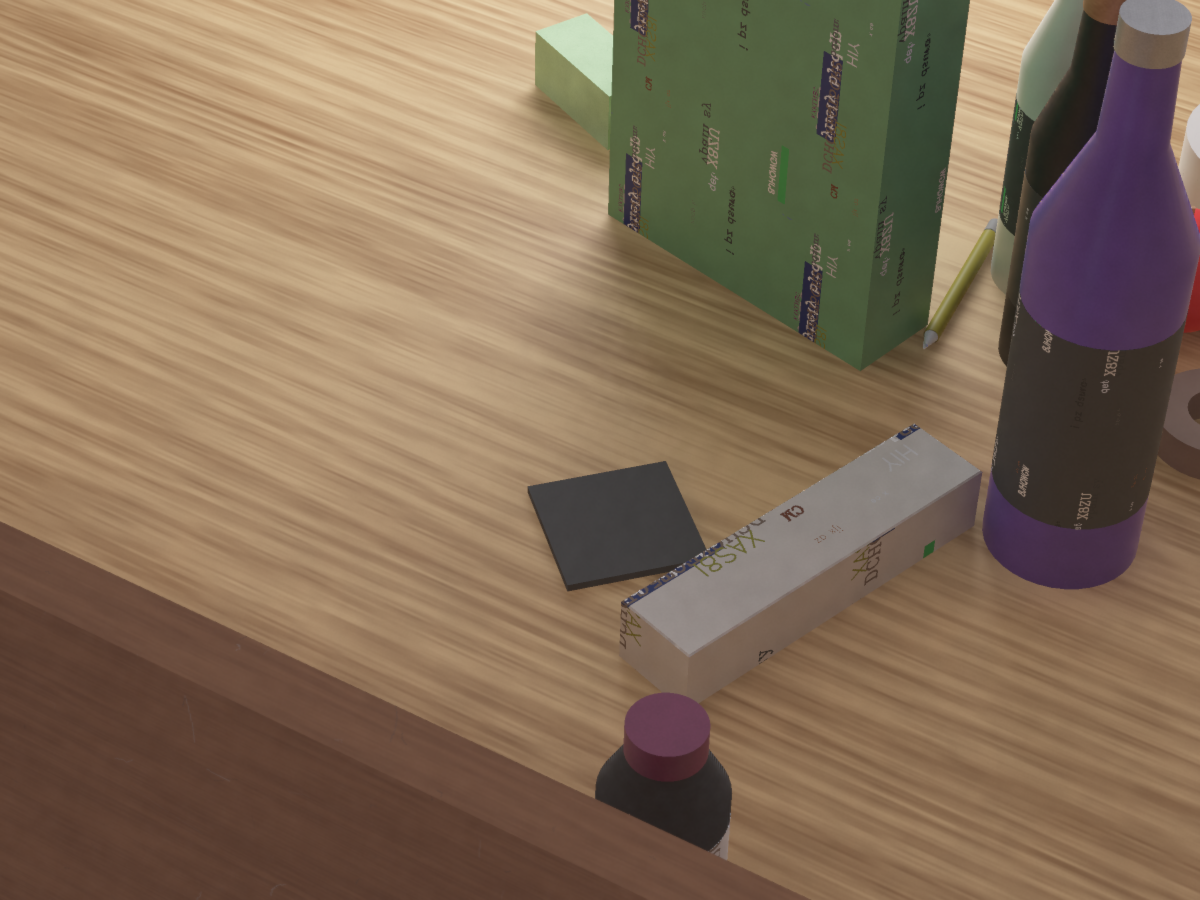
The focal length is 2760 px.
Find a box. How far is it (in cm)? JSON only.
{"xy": [798, 565], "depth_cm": 128.1}
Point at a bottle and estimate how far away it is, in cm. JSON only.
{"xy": [1098, 327], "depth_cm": 121.8}
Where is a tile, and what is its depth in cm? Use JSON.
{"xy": [616, 525], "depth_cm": 134.6}
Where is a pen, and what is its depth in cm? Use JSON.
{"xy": [960, 284], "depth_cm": 148.4}
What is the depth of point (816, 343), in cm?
145.7
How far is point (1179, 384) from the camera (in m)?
1.411
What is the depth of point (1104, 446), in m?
1.264
